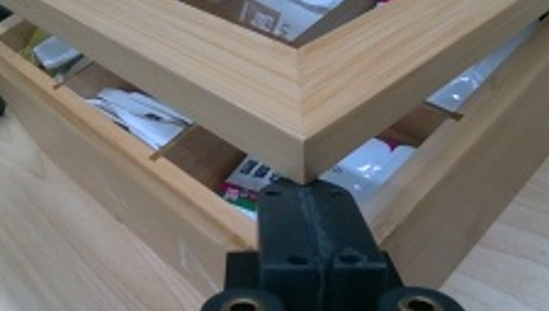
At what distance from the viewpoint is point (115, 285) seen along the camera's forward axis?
0.233 m

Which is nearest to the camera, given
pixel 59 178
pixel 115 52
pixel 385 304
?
pixel 385 304

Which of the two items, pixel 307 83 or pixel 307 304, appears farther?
pixel 307 83

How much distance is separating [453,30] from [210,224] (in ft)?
0.273

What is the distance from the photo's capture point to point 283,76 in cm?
10.1

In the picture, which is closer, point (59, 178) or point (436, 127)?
point (436, 127)

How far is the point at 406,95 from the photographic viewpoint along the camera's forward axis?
103mm

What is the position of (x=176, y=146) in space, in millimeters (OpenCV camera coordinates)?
(-34, -3, 181)

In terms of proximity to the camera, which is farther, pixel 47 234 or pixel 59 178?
pixel 59 178

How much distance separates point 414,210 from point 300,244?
0.075m

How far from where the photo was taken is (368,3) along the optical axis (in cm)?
22.8

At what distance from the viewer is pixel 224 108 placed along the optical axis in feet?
0.321

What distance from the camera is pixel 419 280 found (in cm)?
18.1

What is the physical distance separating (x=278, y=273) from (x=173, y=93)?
0.056 metres

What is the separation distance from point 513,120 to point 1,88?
0.239m

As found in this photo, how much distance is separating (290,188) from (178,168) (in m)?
0.079

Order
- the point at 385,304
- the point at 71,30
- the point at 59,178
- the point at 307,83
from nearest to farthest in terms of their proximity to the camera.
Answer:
1. the point at 385,304
2. the point at 307,83
3. the point at 71,30
4. the point at 59,178

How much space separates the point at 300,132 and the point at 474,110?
9.9 cm

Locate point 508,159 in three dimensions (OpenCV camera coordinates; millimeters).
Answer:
(85, 2, 195)

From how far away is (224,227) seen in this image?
151mm

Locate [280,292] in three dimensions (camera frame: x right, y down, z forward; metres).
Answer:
(0.001, 0.020, 0.076)

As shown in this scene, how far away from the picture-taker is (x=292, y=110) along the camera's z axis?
0.092 meters

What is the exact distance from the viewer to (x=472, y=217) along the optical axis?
195mm
